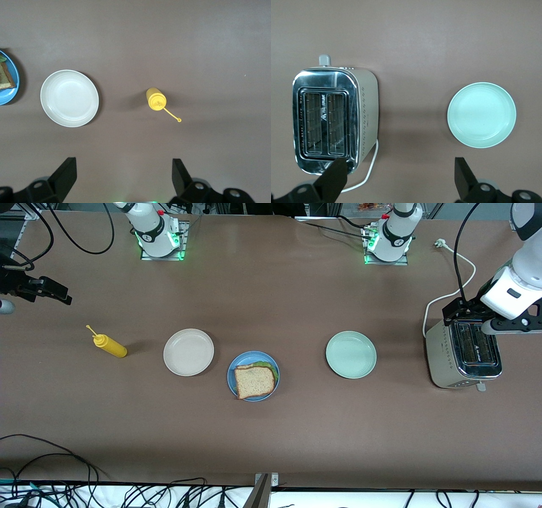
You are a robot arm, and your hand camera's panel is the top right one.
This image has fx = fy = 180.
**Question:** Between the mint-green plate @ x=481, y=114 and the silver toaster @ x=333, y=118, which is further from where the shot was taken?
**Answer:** The mint-green plate.

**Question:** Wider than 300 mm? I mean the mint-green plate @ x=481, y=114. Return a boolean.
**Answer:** False

